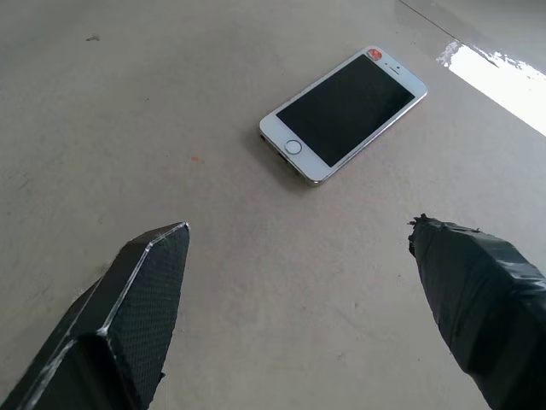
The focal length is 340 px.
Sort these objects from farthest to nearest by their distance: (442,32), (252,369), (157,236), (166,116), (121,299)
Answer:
(442,32) → (166,116) → (252,369) → (157,236) → (121,299)

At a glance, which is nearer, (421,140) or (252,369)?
(252,369)

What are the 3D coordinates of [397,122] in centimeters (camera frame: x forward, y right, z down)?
(23.1, 8.9, -5.6)

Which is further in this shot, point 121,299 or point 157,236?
point 157,236

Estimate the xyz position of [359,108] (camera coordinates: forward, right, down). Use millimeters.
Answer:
(228, 61, -65)

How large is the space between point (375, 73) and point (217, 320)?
0.20m

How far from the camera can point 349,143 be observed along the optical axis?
215mm

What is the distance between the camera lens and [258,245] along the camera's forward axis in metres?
0.19

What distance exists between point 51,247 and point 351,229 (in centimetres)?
16.1

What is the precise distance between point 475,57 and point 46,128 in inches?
12.25

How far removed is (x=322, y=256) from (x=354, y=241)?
0.02 metres

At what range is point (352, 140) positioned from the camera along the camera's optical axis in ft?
0.71

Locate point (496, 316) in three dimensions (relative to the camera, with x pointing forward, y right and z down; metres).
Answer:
(0.065, 0.044, 0.022)

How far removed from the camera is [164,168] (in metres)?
0.20

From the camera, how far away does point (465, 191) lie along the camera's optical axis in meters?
0.21

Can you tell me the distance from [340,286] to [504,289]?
11.8cm

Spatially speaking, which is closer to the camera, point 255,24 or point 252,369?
point 252,369

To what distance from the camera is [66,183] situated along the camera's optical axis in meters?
0.19

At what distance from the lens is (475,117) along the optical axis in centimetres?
23.7

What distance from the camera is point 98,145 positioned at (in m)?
0.20

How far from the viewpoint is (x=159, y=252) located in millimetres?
80

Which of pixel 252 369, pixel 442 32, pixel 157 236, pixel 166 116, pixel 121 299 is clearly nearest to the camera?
pixel 121 299

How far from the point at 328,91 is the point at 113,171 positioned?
14.7cm
